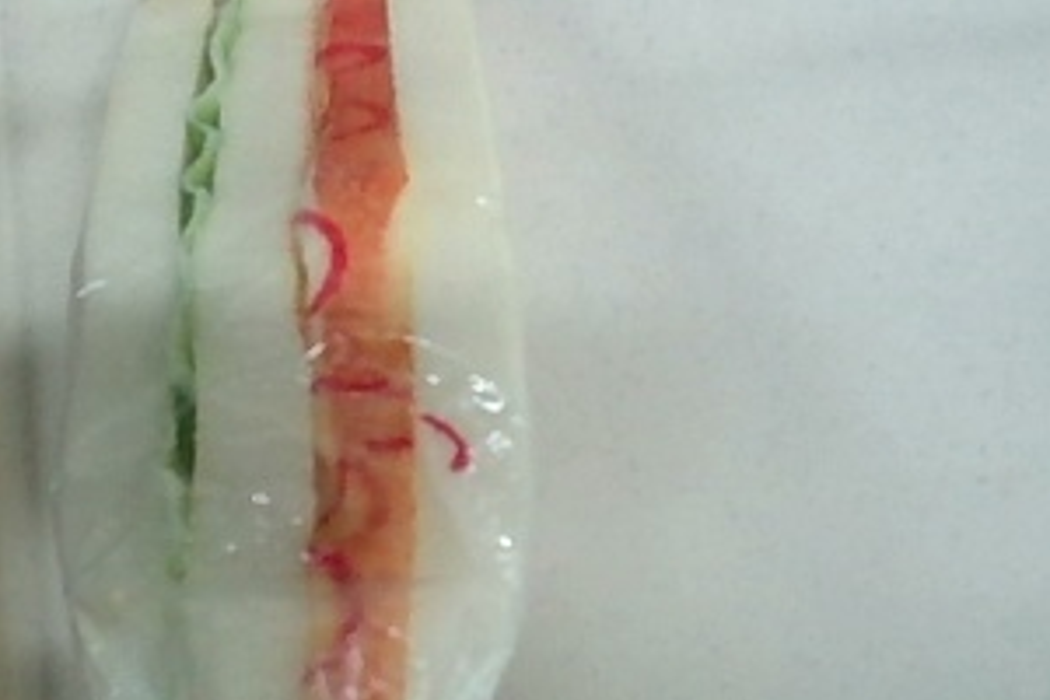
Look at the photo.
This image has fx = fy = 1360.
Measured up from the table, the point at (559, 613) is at 0.000 m.
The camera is 0.217 m above the table.
